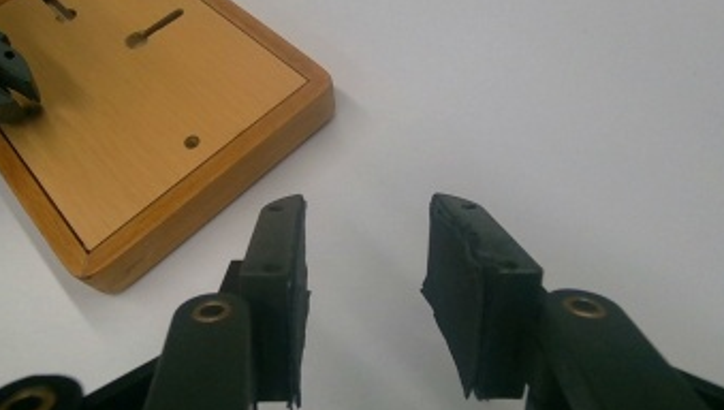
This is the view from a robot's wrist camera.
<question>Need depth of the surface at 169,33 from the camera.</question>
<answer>About 20 centimetres.</answer>
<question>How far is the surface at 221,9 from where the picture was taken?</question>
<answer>20 centimetres, roughly.</answer>
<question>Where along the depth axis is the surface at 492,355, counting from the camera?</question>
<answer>That's 8 centimetres.</answer>
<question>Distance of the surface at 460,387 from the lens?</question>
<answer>Close to 15 centimetres.</answer>
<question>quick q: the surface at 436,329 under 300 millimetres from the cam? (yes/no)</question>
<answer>Yes</answer>
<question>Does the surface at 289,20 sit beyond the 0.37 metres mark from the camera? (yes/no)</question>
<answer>No</answer>
